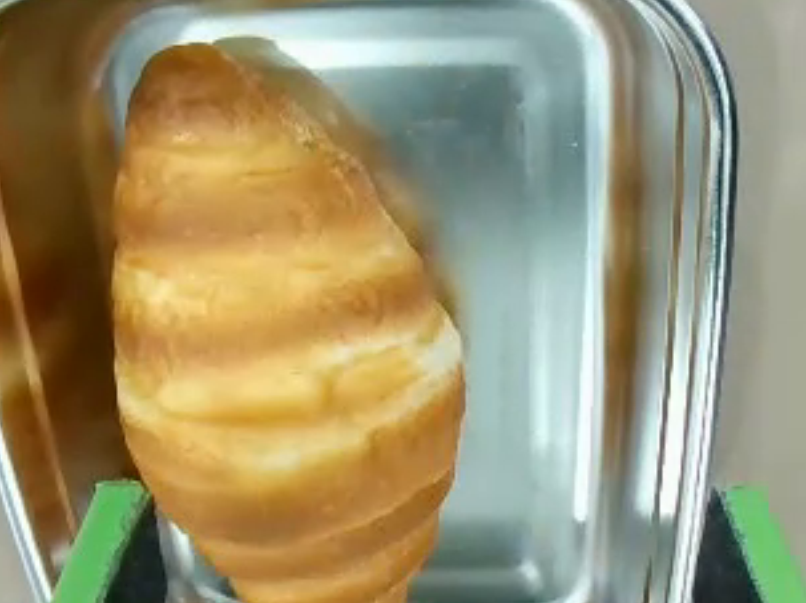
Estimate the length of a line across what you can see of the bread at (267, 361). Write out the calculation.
Physical size: about 6.7 cm
Opposite edges: (115, 361), (461, 361)
Size in the image = 461 - 115 = 346 px
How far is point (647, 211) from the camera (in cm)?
17.2
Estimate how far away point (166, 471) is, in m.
0.175
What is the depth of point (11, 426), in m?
0.164
